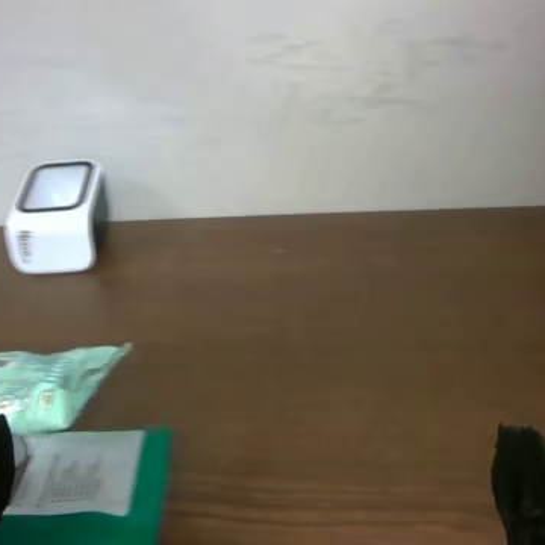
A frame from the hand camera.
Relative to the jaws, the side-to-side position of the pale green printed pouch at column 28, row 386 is 0.14 m left.
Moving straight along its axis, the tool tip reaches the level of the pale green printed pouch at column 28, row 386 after 0.19 m.
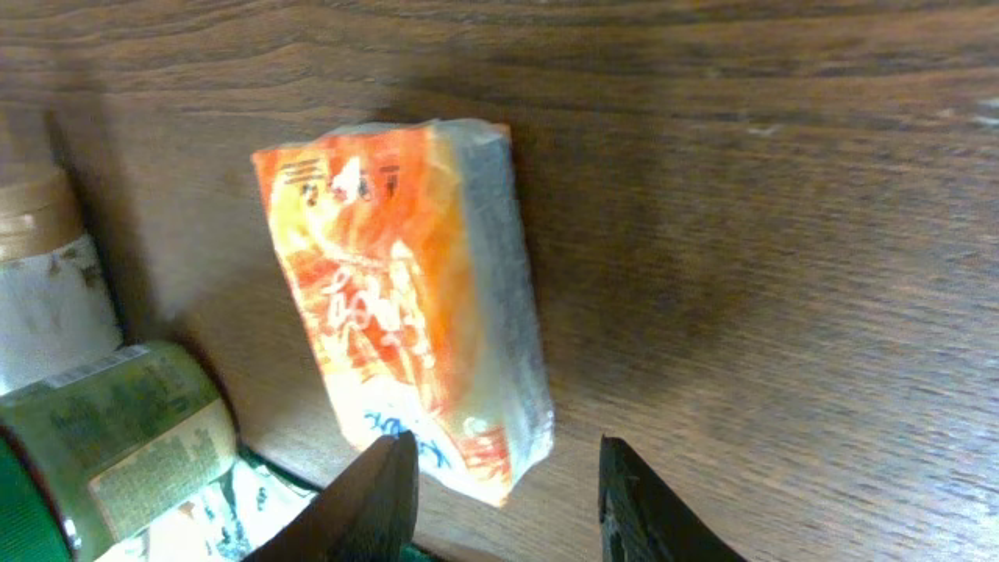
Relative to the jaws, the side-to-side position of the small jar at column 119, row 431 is 0.13 m left.
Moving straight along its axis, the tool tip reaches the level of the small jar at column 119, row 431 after 0.06 m.
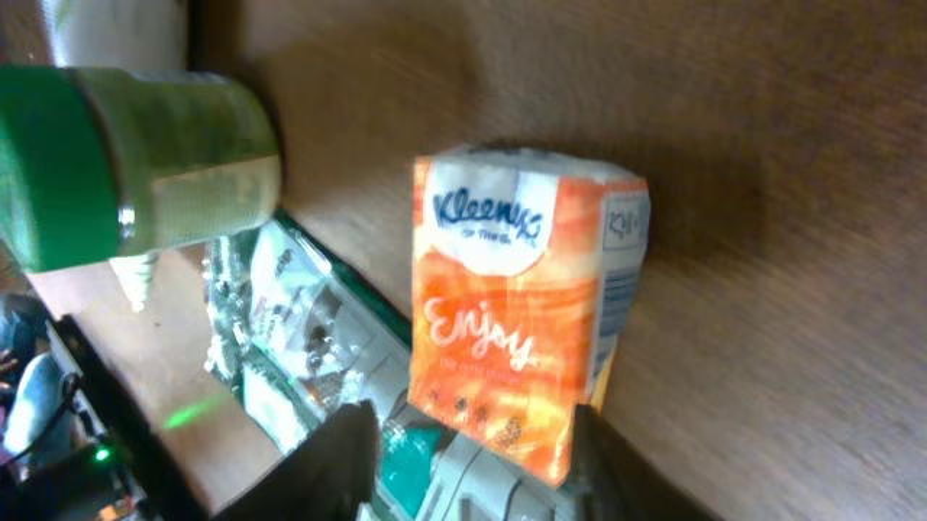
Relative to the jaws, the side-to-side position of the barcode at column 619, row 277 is 0.04 m right.
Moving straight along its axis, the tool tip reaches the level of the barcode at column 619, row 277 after 0.02 m.
